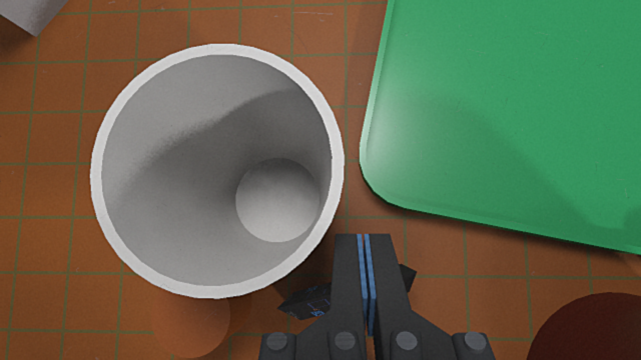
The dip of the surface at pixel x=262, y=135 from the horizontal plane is 84°.
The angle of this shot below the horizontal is 81°.
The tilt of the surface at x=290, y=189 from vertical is 90°.
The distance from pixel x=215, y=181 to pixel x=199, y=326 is 60 mm.
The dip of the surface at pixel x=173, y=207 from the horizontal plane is 84°.
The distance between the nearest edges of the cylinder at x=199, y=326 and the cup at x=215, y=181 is 13 mm.
